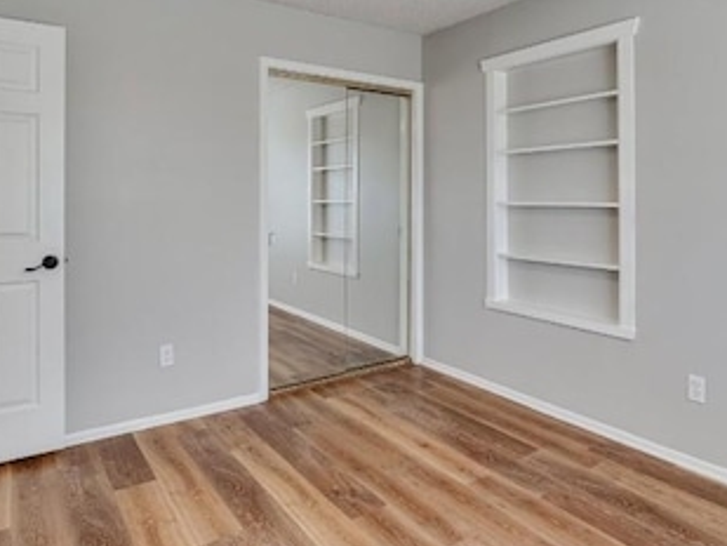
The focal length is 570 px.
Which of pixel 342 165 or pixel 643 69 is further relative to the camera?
pixel 342 165

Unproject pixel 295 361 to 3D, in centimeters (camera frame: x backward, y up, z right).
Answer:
(-442, -62, -48)

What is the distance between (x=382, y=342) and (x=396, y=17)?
247cm

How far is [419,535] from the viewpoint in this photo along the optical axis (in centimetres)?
224

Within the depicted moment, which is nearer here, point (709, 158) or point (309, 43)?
point (709, 158)

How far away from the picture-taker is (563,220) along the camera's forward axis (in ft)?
10.8

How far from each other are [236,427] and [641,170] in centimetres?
253

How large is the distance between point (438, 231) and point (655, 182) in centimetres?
167

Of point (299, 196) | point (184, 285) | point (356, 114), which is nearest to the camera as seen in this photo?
point (184, 285)

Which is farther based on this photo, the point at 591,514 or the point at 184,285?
the point at 184,285

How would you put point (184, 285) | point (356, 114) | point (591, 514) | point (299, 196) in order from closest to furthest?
point (591, 514), point (184, 285), point (356, 114), point (299, 196)

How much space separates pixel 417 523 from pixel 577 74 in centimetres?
244

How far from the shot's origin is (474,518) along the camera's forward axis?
2.32 meters

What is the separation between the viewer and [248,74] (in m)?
3.35

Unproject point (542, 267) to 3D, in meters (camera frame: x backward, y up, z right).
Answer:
(-3.46, 0.06, 1.12)

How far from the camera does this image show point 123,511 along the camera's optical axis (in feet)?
8.07

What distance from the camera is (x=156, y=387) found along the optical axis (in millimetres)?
3293

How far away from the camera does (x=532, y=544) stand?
2151 mm

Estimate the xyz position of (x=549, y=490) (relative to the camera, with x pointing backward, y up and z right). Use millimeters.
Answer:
(-2515, -903, 809)

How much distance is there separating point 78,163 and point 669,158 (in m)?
2.94

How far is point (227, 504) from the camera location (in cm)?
249

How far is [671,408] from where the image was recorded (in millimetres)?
2701

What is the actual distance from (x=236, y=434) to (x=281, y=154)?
3.25m
